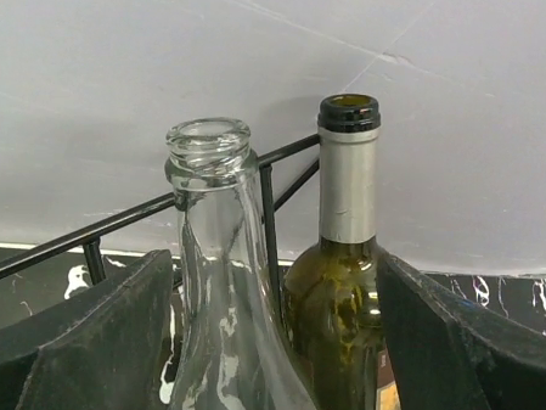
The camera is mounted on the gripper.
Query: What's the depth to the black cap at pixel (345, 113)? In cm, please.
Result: 21.0
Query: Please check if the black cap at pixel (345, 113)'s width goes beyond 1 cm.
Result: yep
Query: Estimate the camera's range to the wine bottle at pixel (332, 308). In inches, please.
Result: 9.5
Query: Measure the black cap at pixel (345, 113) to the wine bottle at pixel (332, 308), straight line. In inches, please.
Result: 3.8
